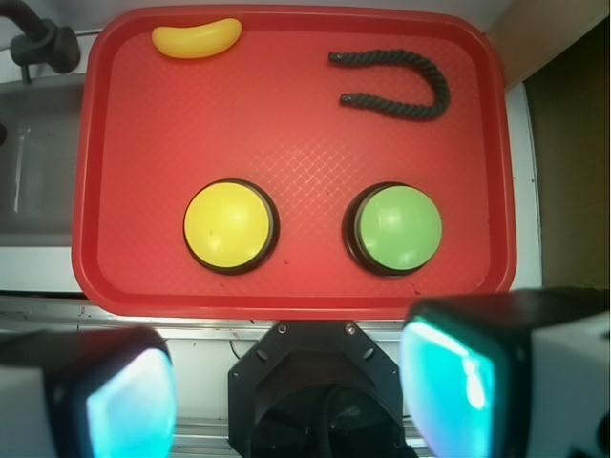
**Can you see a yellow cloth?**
No

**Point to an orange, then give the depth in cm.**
I don't see any orange in this image.

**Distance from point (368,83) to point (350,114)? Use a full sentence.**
Taking depth into account, point (350,114) and point (368,83) are 3.8 cm apart.

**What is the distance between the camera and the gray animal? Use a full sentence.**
I can't tell, because I don't see any gray animal.

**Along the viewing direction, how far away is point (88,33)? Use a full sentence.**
Point (88,33) lies at roughly 32.3 cm from the camera.

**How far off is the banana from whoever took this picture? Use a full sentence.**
The distance from the camera to the banana is 28.9 cm.

